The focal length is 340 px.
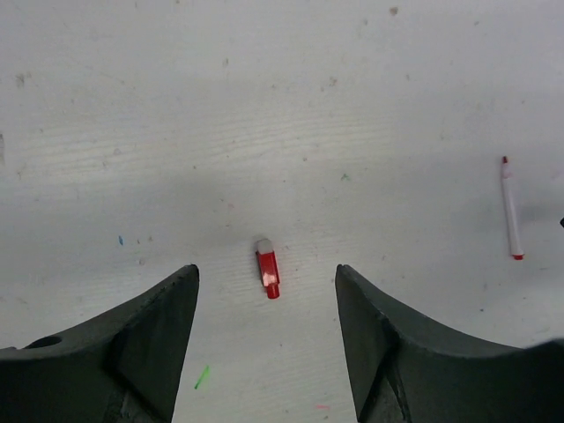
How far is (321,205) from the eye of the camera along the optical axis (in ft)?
0.813

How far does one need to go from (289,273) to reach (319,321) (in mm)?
44

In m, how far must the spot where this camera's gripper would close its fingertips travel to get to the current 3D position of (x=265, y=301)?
0.105

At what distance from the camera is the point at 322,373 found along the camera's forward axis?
262mm

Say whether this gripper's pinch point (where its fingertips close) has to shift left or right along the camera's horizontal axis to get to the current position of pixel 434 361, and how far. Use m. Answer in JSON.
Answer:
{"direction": "right", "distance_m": 0.033}

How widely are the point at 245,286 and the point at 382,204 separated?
0.118 metres

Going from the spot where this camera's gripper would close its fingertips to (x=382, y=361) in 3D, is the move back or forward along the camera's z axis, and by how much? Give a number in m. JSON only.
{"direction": "back", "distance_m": 0.062}

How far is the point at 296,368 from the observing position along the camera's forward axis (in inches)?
10.10

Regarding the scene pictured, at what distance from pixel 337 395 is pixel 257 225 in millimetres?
149

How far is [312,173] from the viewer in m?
0.244

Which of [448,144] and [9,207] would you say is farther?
[448,144]

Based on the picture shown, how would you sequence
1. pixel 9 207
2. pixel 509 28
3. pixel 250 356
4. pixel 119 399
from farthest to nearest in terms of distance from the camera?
pixel 509 28
pixel 250 356
pixel 9 207
pixel 119 399

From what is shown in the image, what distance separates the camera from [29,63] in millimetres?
199

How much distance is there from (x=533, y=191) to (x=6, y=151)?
1.268ft

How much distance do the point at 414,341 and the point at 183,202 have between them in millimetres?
184

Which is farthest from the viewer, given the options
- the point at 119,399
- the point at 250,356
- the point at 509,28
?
the point at 509,28

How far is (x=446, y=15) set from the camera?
10.02 inches

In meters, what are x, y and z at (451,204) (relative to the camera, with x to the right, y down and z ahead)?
(0.131, -0.008, 0.272)

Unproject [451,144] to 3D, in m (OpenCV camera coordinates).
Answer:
(0.128, -0.054, 0.267)

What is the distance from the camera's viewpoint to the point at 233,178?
0.760ft

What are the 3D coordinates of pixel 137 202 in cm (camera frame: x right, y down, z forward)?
(-9.6, -0.8, 22.0)

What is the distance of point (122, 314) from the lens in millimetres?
93

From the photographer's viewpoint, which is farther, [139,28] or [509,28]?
[509,28]

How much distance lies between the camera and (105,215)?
0.216 meters

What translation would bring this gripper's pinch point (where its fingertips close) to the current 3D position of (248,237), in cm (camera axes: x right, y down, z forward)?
(-1.9, -0.8, 9.0)

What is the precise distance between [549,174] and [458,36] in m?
0.142

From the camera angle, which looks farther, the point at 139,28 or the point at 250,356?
the point at 250,356
